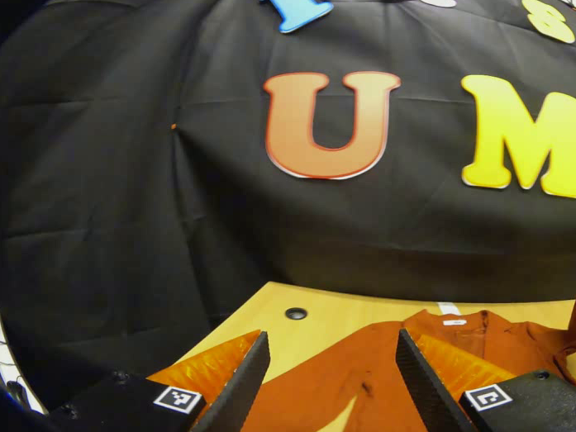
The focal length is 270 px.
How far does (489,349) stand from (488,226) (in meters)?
0.29

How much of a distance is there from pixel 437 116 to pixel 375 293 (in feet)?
1.58

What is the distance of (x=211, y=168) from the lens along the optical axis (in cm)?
64.2

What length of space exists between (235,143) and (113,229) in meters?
0.38

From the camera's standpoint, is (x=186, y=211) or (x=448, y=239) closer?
(x=448, y=239)

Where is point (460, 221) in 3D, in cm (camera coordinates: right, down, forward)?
(34.2, 1.1, 44.7)

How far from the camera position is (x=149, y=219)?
2.002 ft

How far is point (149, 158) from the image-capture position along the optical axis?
0.60m

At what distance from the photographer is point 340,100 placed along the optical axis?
53.4cm

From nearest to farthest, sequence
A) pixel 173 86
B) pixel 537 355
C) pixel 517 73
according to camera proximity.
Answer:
pixel 537 355, pixel 517 73, pixel 173 86

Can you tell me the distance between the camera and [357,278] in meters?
0.58

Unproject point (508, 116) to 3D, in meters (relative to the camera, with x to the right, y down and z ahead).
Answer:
(0.454, -0.257, 0.379)

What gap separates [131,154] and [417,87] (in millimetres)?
694

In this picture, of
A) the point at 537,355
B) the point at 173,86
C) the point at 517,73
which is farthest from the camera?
the point at 173,86

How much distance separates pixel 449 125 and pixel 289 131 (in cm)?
34.9

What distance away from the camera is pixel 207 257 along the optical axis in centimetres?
68.2

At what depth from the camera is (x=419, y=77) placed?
1.511 ft

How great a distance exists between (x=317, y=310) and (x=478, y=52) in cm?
79.3

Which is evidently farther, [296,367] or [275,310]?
[275,310]

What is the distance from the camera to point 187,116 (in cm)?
63.6

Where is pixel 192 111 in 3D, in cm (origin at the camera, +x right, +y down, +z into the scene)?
(-26.7, -31.3, 63.1)

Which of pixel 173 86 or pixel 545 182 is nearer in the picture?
pixel 545 182

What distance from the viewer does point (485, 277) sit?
45.9 cm
